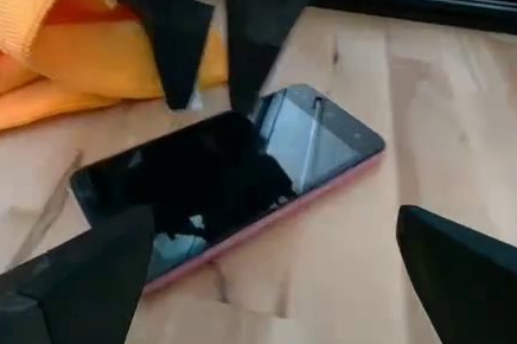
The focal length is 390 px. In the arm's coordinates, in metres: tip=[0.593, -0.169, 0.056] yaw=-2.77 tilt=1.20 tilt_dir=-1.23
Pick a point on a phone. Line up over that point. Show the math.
Phone: pixel (231, 171)
Spot straight below the gripper: (263, 309)
Gap right in the image ≈ -0.013 m
Gap up in the image ≈ 0.067 m
Image right, in the arm's axes = (cos(yaw), sin(yaw)) = (cos(-2.77), sin(-2.77)) = (-0.932, -0.363)
Image up, in the arm's axes = (-sin(yaw), cos(yaw)) = (0.363, -0.932)
Move = gap right × image right + gap up × image up = -0.013 × (-0.932, -0.363) + 0.067 × (0.363, -0.932) = (0.036, -0.058) m
New position = tip + move = (0.593, -0.169) + (0.036, -0.058) = (0.629, -0.227) m
Distance to move = √(0.036² + (-0.058)²) = 0.068 m
Lined up before moving (within 0.02 m)? 0.068 ≥ 0.02, so no
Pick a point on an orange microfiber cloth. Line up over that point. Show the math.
Orange microfiber cloth: pixel (39, 53)
Spot straight below the gripper: (263, 309)
Gap right in the image ≈ -0.111 m
Gap up in the image ≈ 0.106 m
Image right, in the arm's axes = (cos(yaw), sin(yaw)) = (cos(-2.77), sin(-2.77)) = (-0.932, -0.363)
Image up, in the arm's axes = (-sin(yaw), cos(yaw)) = (0.363, -0.932)
Move = gap right × image right + gap up × image up = -0.111 × (-0.932, -0.363) + 0.106 × (0.363, -0.932) = (0.142, -0.058) m
New position = tip + move = (0.593, -0.169) + (0.142, -0.058) = (0.735, -0.227) m
Distance to move = √(0.142² + (-0.058)²) = 0.153 m
Lined up before moving (within 0.02 m)? 0.153 ≥ 0.02, so no
